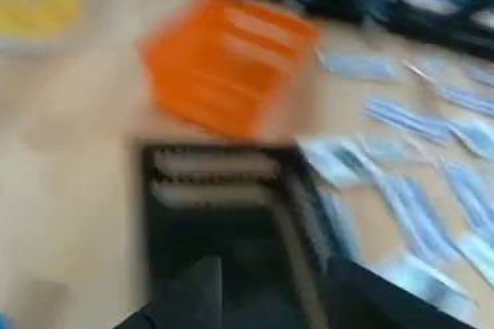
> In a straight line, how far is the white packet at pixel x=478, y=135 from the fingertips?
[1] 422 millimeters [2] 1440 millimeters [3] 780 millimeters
[1]
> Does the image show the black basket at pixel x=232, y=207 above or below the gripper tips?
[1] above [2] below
[1]
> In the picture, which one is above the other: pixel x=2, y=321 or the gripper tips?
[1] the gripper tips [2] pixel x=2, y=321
[1]
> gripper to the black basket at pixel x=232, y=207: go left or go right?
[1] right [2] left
[2]
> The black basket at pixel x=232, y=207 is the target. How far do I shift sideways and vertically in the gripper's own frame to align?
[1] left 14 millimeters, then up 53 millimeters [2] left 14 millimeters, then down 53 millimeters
[2]
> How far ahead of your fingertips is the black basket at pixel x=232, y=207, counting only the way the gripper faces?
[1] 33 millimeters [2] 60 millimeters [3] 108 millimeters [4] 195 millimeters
[4]
